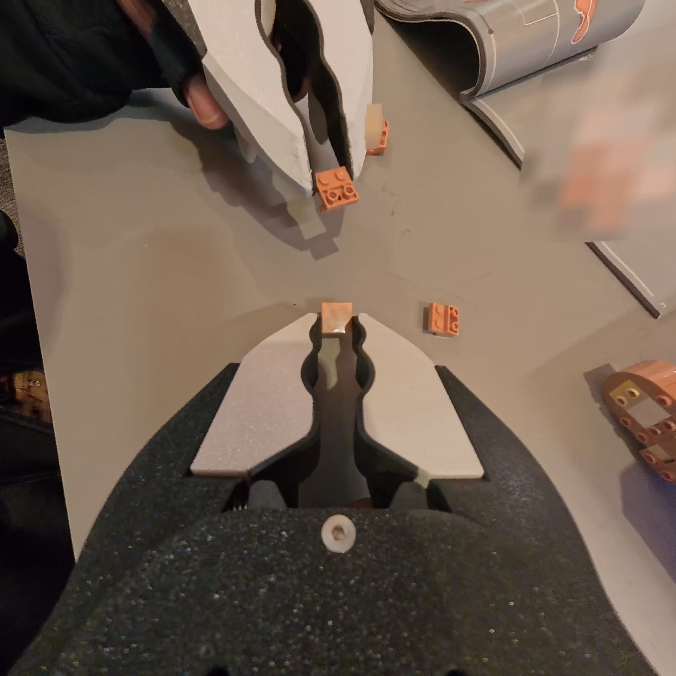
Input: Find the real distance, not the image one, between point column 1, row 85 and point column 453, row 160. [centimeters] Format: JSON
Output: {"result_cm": 29.3}
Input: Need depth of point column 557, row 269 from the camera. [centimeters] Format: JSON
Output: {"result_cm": 17.1}
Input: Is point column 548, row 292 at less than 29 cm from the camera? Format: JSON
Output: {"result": true}
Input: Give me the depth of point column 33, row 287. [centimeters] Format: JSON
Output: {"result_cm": 17.3}
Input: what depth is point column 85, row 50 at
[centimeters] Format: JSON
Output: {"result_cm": 16.8}
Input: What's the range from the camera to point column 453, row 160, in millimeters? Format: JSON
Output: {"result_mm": 196}
